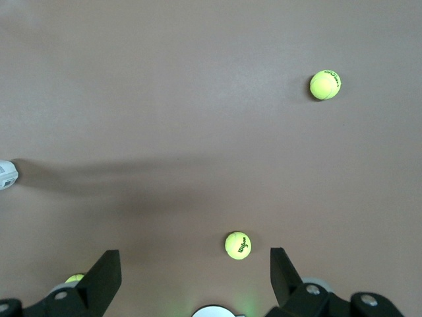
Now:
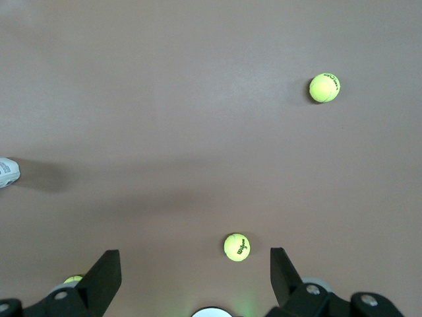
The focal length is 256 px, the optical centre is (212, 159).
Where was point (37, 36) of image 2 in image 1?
[38, 36]
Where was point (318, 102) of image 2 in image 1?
[318, 99]
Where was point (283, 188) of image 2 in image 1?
[284, 186]
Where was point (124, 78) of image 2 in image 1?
[124, 77]
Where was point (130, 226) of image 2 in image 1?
[132, 224]
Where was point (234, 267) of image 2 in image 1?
[235, 266]
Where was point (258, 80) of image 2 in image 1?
[258, 78]
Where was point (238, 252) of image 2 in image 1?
[239, 250]
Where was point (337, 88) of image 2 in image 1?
[338, 85]
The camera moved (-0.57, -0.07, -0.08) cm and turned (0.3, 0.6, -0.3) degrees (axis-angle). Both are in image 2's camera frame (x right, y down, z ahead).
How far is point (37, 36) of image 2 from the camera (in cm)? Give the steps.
Same point in image 1: (38, 36)
Lens distortion: small
Corrected for the turn = (38, 36) rotated by (-0.3, -0.6, 0.3) degrees = (35, 36)
Parallax in x = 35 - 37 = -2 px, too small to triangulate
Depth by eye ~ 62.0 cm
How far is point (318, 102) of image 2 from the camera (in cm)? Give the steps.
Same point in image 1: (318, 99)
Lens distortion: small
Corrected for the turn = (318, 99) rotated by (-0.3, -0.6, 0.3) degrees = (315, 101)
Parallax in x = 315 - 318 = -3 px, too small to triangulate
Depth by eye ~ 64.2 cm
